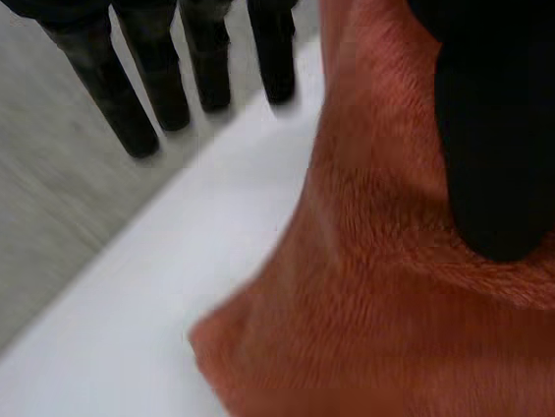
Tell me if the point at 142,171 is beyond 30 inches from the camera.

No

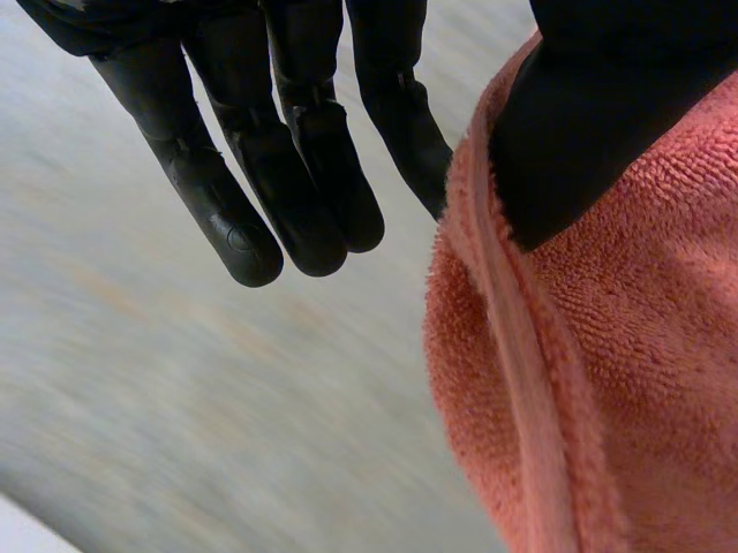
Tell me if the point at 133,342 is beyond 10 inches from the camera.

Yes

